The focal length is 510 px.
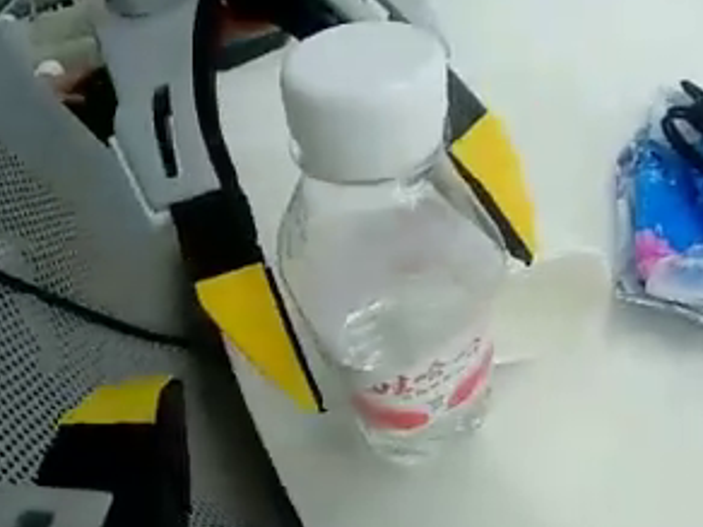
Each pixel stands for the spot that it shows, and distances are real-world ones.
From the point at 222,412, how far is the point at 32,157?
0.156 m

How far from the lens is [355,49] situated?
91 millimetres

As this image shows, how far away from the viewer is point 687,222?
9.19 inches

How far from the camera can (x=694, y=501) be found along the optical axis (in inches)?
6.61

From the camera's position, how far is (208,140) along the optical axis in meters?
0.138

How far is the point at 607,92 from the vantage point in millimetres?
356

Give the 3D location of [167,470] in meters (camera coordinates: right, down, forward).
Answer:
(-0.035, 0.039, 0.085)

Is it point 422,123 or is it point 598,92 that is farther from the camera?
point 598,92

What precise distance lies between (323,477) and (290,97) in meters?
0.176

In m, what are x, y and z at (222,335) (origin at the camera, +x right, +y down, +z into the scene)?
(-0.071, 0.040, 0.272)

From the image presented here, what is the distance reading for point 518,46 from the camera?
41.6cm

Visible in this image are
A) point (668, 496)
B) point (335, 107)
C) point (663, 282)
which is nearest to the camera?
point (335, 107)

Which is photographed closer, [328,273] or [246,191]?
[328,273]

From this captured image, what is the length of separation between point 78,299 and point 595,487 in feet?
0.777

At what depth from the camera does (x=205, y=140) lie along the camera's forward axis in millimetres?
137

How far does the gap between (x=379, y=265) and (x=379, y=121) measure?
36mm

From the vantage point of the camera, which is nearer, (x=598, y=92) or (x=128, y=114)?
(x=128, y=114)

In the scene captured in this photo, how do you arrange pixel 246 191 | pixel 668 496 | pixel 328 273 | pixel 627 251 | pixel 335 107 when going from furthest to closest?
pixel 246 191
pixel 627 251
pixel 668 496
pixel 328 273
pixel 335 107

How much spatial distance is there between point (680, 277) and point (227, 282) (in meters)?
0.196

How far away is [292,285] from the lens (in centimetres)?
12.8

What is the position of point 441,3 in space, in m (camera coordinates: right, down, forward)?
(0.090, -0.280, 0.495)

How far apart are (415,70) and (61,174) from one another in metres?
0.224

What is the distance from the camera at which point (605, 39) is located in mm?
410
